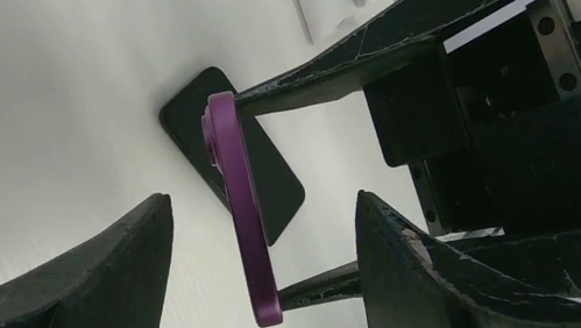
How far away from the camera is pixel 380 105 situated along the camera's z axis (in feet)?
0.754

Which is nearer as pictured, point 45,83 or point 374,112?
point 374,112

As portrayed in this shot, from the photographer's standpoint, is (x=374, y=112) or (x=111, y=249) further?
(x=374, y=112)

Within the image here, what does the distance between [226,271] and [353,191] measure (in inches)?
6.64

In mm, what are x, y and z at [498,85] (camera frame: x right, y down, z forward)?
(79, -30, 193)

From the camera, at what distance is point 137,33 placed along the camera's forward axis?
364 mm

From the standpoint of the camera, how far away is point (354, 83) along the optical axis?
20.6 centimetres

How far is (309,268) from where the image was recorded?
454 millimetres

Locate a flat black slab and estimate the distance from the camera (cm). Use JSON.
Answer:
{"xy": [280, 182], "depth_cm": 43.5}

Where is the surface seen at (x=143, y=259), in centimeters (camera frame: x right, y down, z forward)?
(-3.3, 2.1, 11.2)

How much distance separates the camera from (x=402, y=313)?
0.317 ft

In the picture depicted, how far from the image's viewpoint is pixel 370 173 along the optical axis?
0.529 meters

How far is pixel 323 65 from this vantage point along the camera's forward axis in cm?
18.3

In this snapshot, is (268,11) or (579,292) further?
(268,11)

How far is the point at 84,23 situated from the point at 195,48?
89 millimetres

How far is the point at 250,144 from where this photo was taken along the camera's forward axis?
418mm

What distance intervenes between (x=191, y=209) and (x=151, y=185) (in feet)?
0.123

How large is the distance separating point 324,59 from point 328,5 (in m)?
0.333
